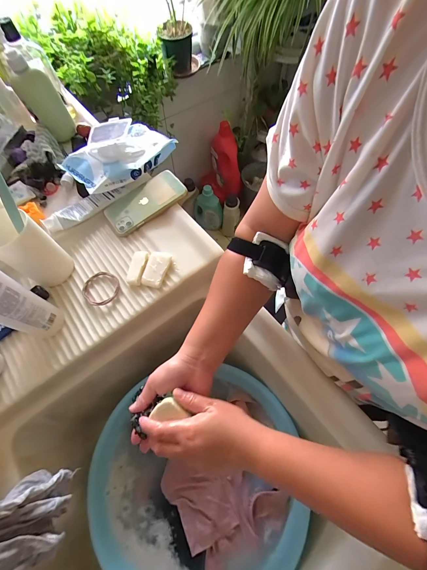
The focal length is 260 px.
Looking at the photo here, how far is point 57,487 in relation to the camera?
0.855 ft

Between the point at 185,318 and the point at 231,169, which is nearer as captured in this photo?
the point at 185,318

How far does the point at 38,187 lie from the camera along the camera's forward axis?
49.5 cm

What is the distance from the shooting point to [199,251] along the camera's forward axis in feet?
1.408

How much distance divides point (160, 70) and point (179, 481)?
4.554ft

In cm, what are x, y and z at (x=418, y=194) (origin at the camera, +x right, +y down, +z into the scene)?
(14.1, -6.2, 17.6)

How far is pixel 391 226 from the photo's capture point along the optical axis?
0.196m

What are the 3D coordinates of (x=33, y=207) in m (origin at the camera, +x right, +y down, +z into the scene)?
(-0.319, -0.137, 0.454)

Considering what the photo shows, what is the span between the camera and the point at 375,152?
0.597ft

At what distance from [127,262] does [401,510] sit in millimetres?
439

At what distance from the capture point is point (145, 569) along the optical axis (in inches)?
14.76

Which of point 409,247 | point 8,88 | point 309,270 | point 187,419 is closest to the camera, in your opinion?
point 409,247

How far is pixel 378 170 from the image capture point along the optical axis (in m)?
0.185

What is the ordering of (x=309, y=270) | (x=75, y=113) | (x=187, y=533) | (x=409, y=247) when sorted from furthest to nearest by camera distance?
(x=75, y=113) → (x=187, y=533) → (x=309, y=270) → (x=409, y=247)

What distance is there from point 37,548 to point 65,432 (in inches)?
10.33

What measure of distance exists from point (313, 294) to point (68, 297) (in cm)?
37.0

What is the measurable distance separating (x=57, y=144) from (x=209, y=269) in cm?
44.2

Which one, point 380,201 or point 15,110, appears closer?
point 380,201

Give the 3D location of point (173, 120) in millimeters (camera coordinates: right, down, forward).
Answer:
(-192, -780, 1218)

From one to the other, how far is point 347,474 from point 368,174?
0.885 ft

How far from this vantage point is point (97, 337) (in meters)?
0.380

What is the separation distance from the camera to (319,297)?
251 millimetres

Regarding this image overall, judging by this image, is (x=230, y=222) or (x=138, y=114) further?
(x=230, y=222)
